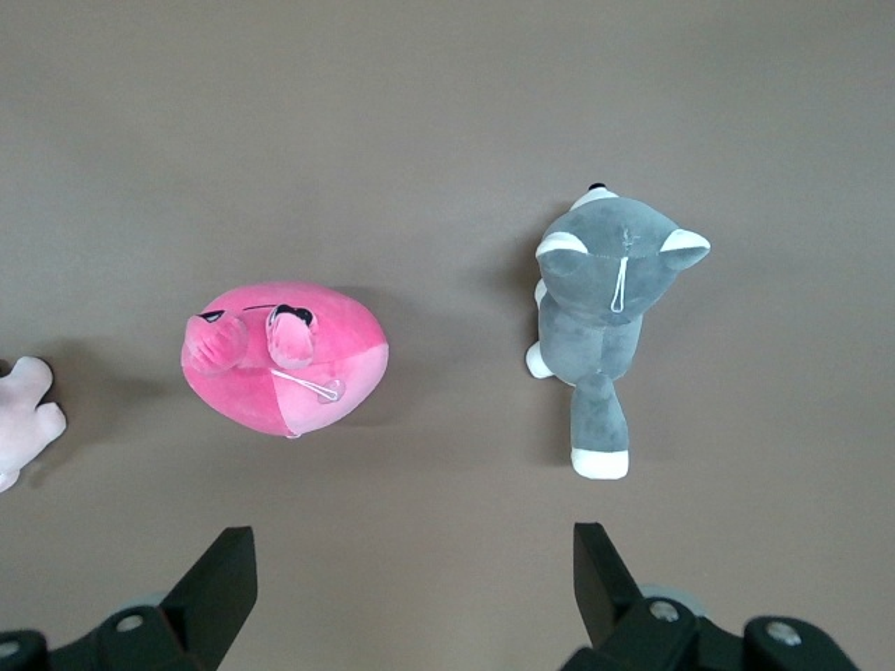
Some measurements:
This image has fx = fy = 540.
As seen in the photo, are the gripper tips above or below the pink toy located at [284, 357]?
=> The gripper tips appear below the pink toy located at [284, 357] in the photo.
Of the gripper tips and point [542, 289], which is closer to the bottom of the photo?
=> The gripper tips are nearer the bottom of the photo than point [542, 289].
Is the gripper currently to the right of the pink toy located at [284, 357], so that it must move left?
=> Yes.
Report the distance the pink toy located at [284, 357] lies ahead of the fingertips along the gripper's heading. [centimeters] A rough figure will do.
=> 25 cm from the fingertips.
